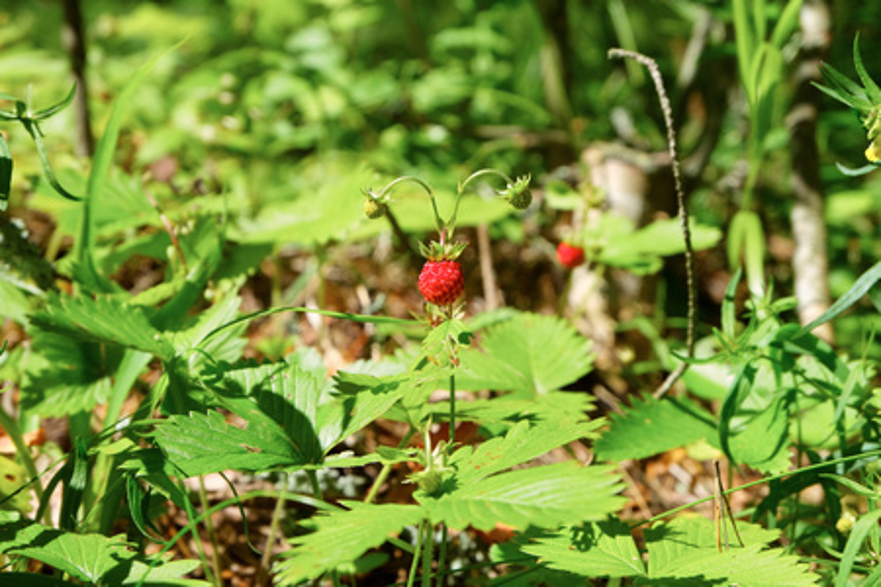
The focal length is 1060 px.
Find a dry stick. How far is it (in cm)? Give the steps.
Pixel: (680, 202)
Endpoints: (649, 57), (688, 366)
Apparent span = √((688 − 649)² + (366 − 57)²) = 311 px
Physical span ≈ 8.3 cm
Depth = focal length × physical span / apparent span = 1060 × 8.3 / 311 = 28.3 cm
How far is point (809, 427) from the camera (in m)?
0.305
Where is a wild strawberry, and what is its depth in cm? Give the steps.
Pixel: (441, 272)
Endpoints: (441, 304), (443, 245)
Apparent span = √((443 − 441)² + (304 − 245)²) = 59 px
Physical span ≈ 1.3 cm
Depth = focal length × physical span / apparent span = 1060 × 1.3 / 59 = 23.4 cm
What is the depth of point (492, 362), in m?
0.310
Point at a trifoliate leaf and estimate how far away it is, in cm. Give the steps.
Pixel: (531, 497)
Endpoints: (425, 507), (623, 486)
Apparent span = √((623 − 425)² + (507 − 486)²) = 199 px
Physical span ≈ 4.2 cm
Depth = focal length × physical span / apparent span = 1060 × 4.2 / 199 = 22.4 cm
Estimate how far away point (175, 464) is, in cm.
23.8
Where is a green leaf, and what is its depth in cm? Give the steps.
Pixel: (102, 177)
Endpoints: (87, 280), (163, 51)
Apparent span = √((163 − 87)² + (280 − 51)²) = 241 px
Physical span ≈ 7.0 cm
Depth = focal length × physical span / apparent span = 1060 × 7.0 / 241 = 30.8 cm
